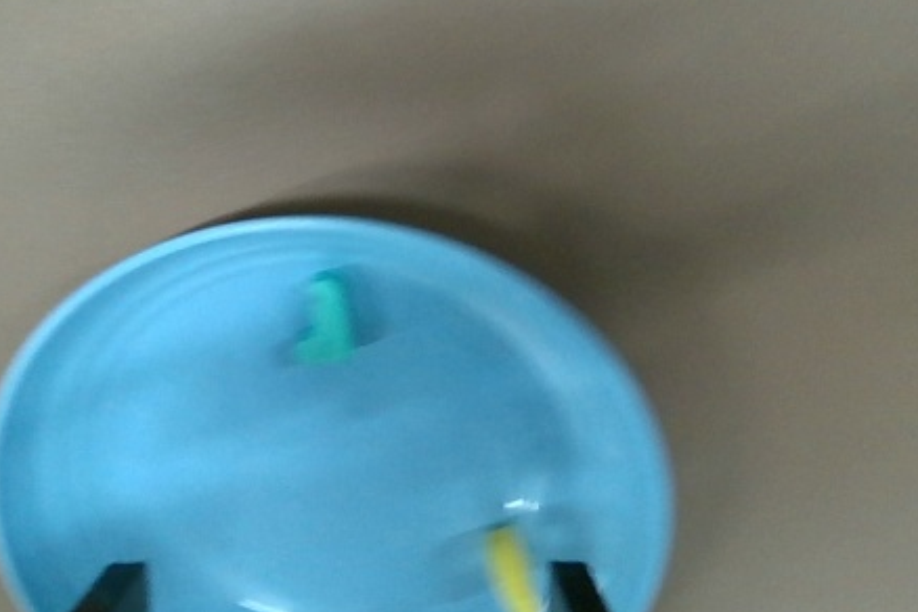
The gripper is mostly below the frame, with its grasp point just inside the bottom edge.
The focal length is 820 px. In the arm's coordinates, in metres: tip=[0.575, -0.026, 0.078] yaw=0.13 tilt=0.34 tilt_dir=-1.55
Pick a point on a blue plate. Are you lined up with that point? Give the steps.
Blue plate: pixel (294, 411)
Spot straight below the gripper: (374, 384)
Error right in the image ≈ -0.024 m
Error up in the image ≈ -0.009 m
Image right, in the arm's axes = (cos(yaw), sin(yaw)) = (cos(0.13), sin(0.13)) = (0.992, 0.130)
Image up, in the arm's axes = (-sin(yaw), cos(yaw)) = (-0.130, 0.992)
Move = error right × image right + error up × image up = -0.024 × (0.992, 0.130) + (-0.009) × (-0.130, 0.992) = (-0.023, -0.012) m
Target = tip + move = (0.575, -0.026) + (-0.023, -0.012) = (0.552, -0.038) m
Length of the move = √((-0.023)² + (-0.012)²) = 0.026 m
Lined up (within 0.02 m)? 0.026 ≥ 0.02, so no
